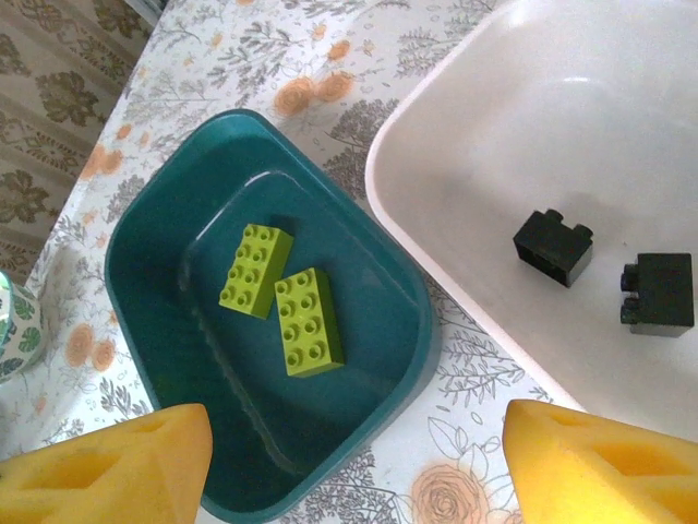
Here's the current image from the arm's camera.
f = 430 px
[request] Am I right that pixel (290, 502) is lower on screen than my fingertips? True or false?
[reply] True
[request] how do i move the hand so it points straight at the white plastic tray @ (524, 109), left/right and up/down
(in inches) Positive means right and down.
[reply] [+4.3, -1.8]
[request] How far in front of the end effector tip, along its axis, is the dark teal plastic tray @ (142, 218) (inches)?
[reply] 9.3
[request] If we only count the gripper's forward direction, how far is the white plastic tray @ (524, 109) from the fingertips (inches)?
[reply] 8.3
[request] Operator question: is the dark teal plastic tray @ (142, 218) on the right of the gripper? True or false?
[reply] False
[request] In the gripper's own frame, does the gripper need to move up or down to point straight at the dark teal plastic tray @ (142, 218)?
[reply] down
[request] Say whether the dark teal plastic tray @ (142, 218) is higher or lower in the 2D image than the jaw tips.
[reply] Higher
